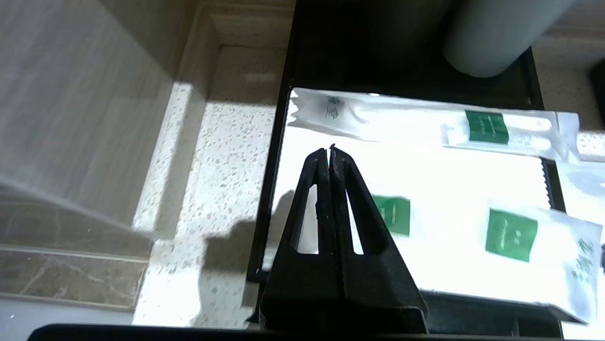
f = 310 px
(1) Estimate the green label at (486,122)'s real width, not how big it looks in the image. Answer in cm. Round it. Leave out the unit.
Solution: 3
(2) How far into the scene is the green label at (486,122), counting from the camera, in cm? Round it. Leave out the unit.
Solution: 24
